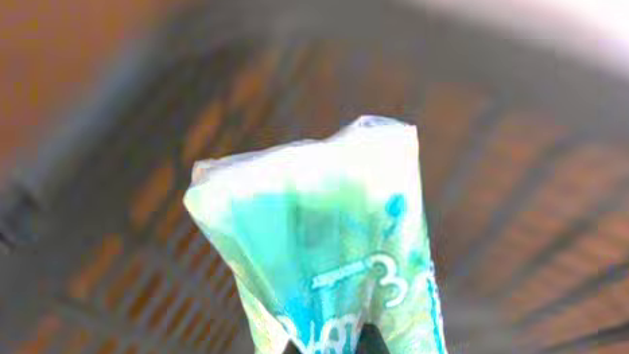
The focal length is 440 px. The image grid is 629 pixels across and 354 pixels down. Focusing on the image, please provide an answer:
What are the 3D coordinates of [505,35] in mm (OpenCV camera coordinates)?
(211, -156, 475)

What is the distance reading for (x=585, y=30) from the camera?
0.418m

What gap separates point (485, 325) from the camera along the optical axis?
348 mm

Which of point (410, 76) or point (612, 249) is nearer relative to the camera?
point (612, 249)

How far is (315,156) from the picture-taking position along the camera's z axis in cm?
9.5

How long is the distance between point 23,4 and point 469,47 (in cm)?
40.9

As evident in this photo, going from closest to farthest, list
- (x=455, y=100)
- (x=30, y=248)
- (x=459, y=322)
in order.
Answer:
(x=30, y=248)
(x=459, y=322)
(x=455, y=100)

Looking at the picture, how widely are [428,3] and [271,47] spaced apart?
0.198 metres

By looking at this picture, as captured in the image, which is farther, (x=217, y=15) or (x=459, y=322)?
(x=217, y=15)

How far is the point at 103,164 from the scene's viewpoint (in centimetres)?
32.6

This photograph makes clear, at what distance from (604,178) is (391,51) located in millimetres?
250

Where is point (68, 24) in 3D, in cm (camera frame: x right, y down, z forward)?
(-19.1, -11.8, 35.5)

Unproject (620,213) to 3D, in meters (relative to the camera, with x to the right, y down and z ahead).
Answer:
(0.286, 0.034, 0.389)

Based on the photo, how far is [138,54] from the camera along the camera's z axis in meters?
0.378

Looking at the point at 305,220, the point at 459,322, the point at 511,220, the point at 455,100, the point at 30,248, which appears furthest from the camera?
the point at 455,100

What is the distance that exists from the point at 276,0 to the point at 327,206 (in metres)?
0.423

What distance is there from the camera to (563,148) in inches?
16.60

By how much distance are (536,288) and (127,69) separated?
39.2cm

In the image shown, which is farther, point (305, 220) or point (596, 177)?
point (596, 177)

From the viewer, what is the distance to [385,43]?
482mm

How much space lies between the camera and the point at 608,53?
0.422m

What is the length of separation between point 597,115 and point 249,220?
46.5cm

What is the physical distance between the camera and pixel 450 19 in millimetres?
496
